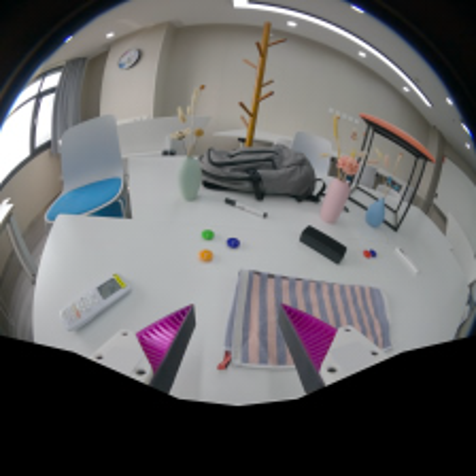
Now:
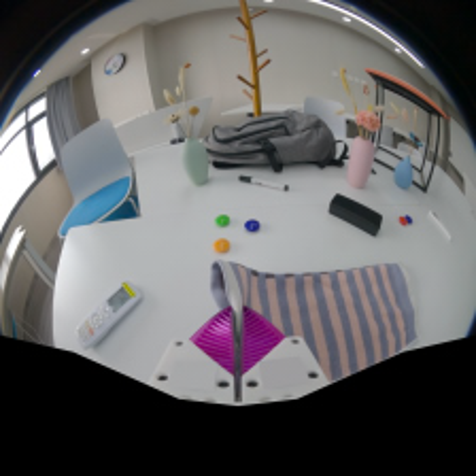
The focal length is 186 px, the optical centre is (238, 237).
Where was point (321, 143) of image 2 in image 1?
[303, 180]
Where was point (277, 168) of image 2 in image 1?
[259, 197]
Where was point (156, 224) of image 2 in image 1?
[147, 227]
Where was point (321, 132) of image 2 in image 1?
[304, 170]
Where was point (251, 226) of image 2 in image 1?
[232, 243]
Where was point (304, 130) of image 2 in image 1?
[290, 166]
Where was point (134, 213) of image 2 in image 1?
[122, 214]
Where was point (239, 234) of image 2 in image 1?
[221, 248]
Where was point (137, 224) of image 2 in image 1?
[128, 224]
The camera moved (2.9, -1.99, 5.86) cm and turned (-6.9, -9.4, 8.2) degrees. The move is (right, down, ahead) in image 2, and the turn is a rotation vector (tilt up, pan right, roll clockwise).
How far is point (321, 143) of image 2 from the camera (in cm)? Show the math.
In image 1: (303, 180)
Lens distortion: too large to triangulate
Depth by eye ≈ 49.7 cm
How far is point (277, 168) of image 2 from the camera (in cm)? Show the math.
In image 1: (259, 197)
Lens distortion: small
With the camera's turn undone = (259, 197) rotated by (6.9, 9.4, -8.2) degrees = (284, 166)
Shift in x = 284 − 277 = 7 px, too small to triangulate
Depth by eye ≈ 52.3 cm
